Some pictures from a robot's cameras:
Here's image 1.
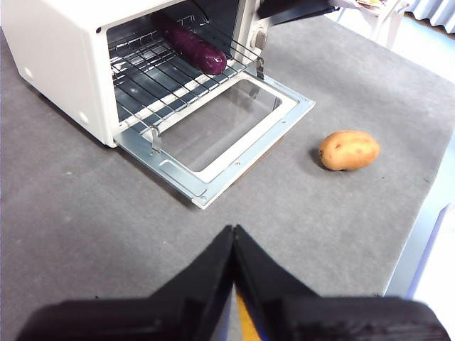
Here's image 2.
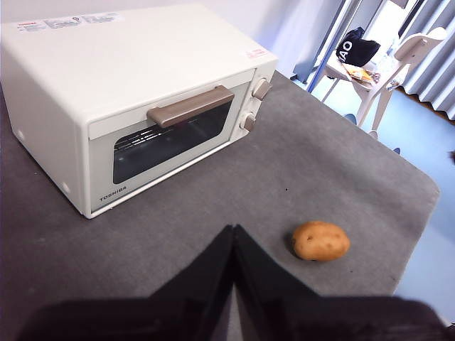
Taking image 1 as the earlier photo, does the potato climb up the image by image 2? no
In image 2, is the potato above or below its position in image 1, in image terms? below
